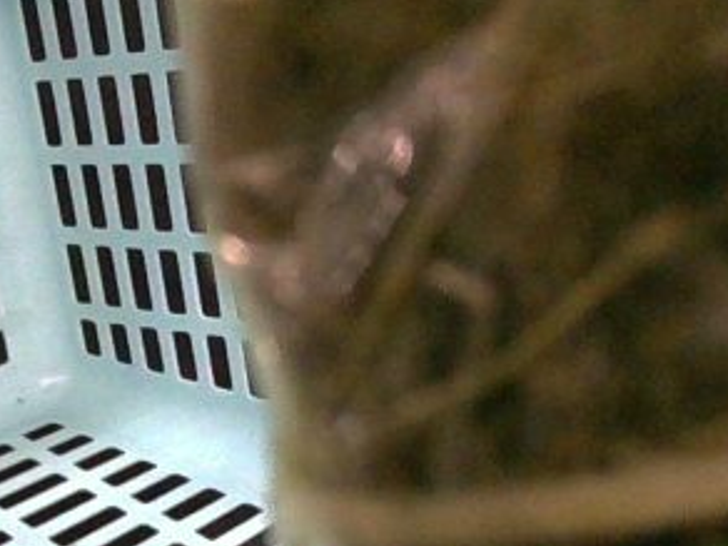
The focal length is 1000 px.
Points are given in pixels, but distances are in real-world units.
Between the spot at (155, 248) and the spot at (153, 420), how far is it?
58 mm

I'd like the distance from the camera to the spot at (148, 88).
309 mm

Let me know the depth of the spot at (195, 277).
320 mm

